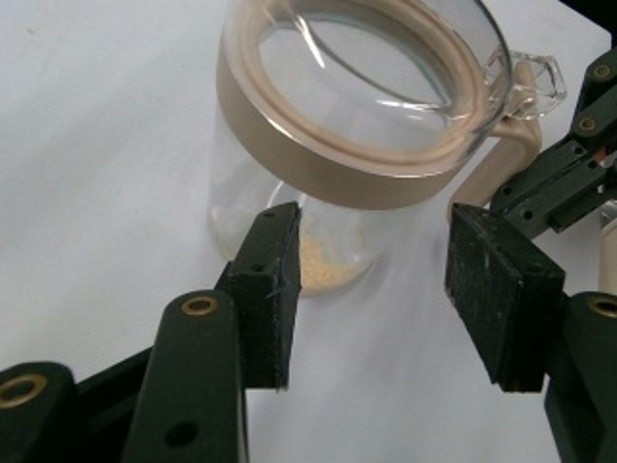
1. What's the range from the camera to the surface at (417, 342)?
183 millimetres.
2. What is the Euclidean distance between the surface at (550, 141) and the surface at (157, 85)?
240 millimetres.
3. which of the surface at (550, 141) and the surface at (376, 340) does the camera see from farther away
The surface at (550, 141).
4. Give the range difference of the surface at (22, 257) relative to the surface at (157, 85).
-51 millimetres.
